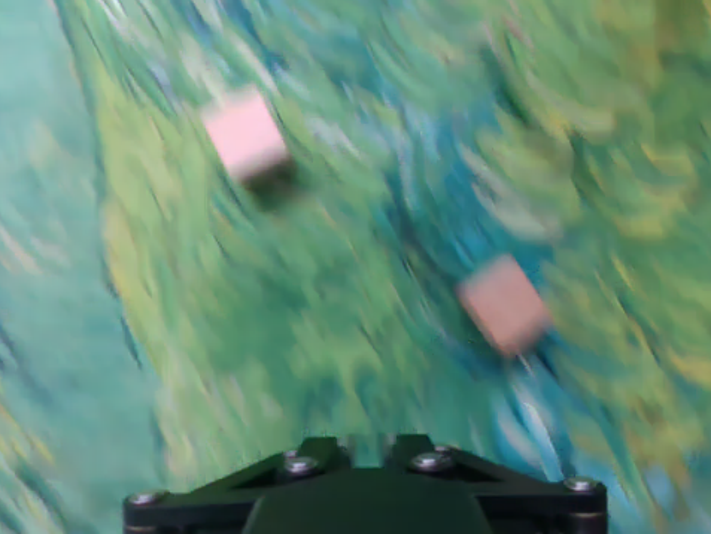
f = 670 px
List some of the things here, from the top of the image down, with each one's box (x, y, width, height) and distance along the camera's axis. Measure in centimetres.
- pink cube: [204, 89, 87, 96], 31.1 cm
- pink cube: [458, 255, 94, 101], 31.5 cm

